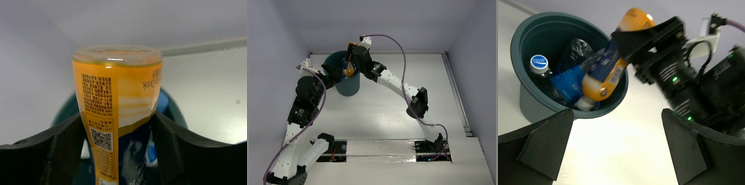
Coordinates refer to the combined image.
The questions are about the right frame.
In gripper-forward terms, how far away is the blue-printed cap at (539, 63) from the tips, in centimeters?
around 12 centimeters
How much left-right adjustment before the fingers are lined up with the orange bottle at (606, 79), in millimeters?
left by 24 millimeters
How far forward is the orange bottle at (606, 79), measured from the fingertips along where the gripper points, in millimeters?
around 123 millimeters
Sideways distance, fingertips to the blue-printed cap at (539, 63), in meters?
left by 0.14 meters
